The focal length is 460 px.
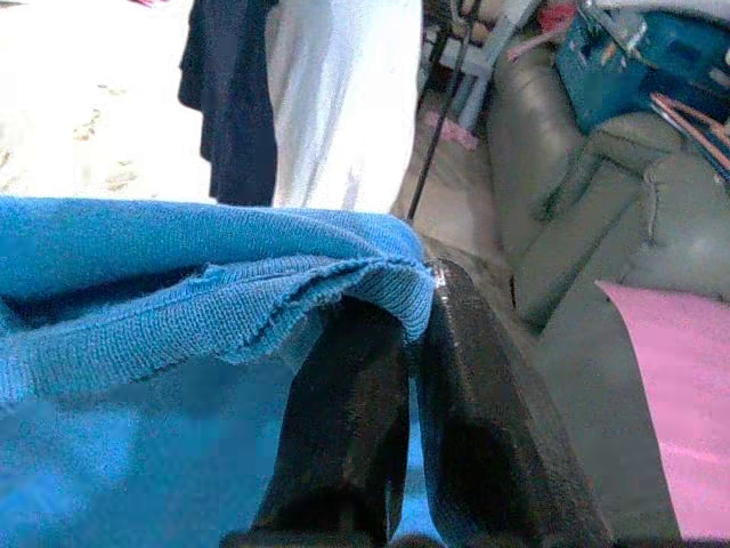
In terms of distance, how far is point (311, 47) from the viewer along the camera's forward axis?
2.048 ft

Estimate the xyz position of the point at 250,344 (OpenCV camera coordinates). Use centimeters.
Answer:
(-1.6, 1.1, 6.7)

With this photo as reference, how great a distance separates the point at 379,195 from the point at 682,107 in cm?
61.9

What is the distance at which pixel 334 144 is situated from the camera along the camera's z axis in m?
0.630

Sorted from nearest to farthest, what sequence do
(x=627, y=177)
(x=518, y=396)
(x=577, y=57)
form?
(x=518, y=396)
(x=627, y=177)
(x=577, y=57)

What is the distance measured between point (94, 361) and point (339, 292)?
0.036 meters

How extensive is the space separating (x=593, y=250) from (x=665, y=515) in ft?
1.669

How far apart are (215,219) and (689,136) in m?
0.907

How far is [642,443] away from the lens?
0.510 m

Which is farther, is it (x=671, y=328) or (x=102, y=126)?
(x=102, y=126)

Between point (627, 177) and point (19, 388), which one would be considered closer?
point (19, 388)

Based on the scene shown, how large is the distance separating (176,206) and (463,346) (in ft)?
0.175

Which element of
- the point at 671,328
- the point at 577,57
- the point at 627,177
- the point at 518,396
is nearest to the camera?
the point at 518,396

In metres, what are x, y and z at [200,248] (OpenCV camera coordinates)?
(-0.027, -0.004, 0.077)

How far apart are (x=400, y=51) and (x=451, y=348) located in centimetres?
56.8

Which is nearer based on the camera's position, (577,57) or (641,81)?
(641,81)

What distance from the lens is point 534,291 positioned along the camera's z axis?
100.8cm

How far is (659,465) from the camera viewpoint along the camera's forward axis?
0.478m

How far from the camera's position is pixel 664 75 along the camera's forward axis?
880mm

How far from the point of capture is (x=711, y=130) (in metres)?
0.776

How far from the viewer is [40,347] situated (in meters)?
0.066

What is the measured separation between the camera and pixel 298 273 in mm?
69

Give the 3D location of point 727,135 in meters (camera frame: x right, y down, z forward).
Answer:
(0.600, -0.223, 0.760)
